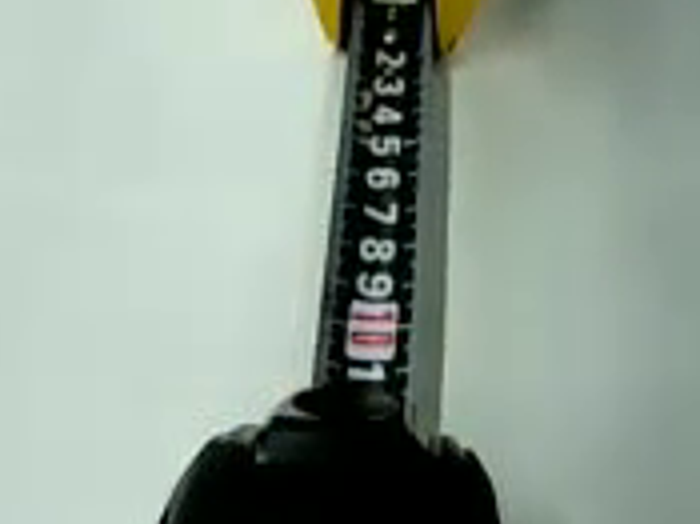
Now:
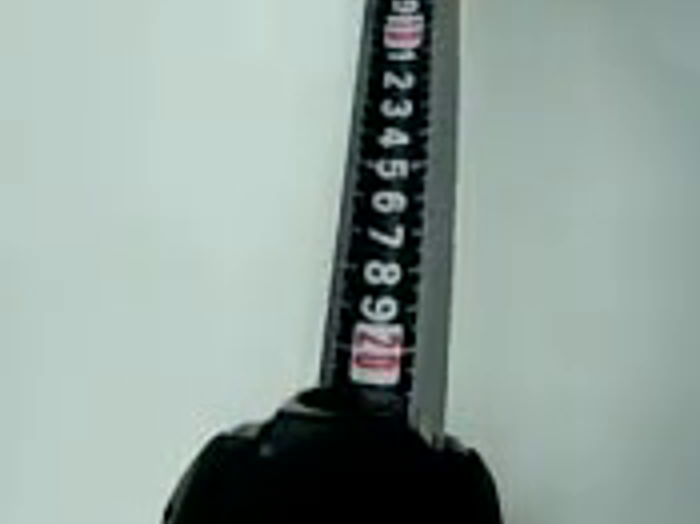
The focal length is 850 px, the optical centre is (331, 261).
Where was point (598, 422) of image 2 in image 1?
[592, 419]
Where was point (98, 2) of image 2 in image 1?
out of view
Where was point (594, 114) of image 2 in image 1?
[586, 108]
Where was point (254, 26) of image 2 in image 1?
[243, 20]
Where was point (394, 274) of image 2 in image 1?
[386, 271]
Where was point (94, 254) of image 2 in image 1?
[85, 253]
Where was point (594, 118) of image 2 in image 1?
[586, 112]
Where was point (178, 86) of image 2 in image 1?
[167, 82]
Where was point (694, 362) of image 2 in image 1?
[688, 358]
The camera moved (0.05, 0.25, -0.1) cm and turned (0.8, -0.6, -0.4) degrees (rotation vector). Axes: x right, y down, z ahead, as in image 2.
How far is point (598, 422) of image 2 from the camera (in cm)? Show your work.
In image 1: (592, 419)
Lens distortion: too large to triangulate
Estimated depth ≈ 18.4 cm
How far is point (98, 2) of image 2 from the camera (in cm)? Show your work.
In image 1: out of view, so can't triangulate
Estimated depth ≈ 27.4 cm
